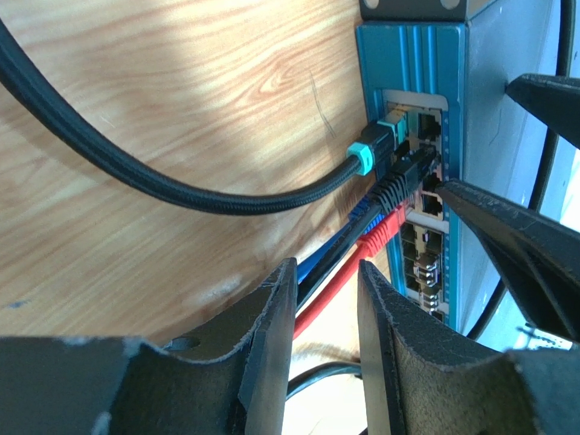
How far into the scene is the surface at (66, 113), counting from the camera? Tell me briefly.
Looks like 79mm.
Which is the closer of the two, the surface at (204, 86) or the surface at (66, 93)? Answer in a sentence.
The surface at (66, 93) is nearer.
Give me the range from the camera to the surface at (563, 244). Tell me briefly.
Approximately 124mm.
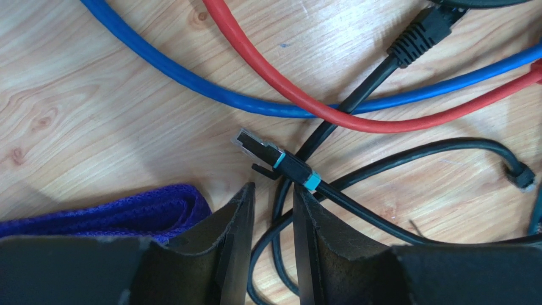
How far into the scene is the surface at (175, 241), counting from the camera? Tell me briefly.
Looks like 72mm.
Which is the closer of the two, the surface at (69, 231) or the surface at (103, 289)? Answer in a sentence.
The surface at (103, 289) is nearer.
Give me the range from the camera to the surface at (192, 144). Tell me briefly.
Approximately 130mm.
